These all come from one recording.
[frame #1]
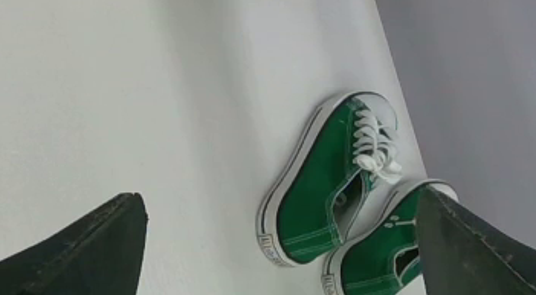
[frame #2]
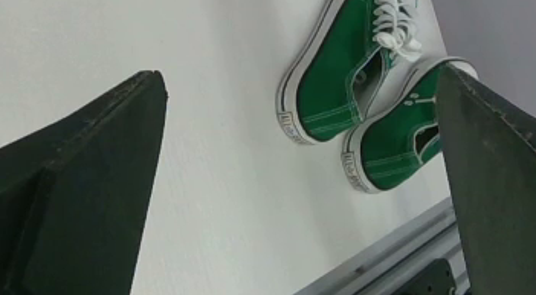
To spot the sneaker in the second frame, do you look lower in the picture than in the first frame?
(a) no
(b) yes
a
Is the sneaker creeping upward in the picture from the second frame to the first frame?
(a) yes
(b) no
b
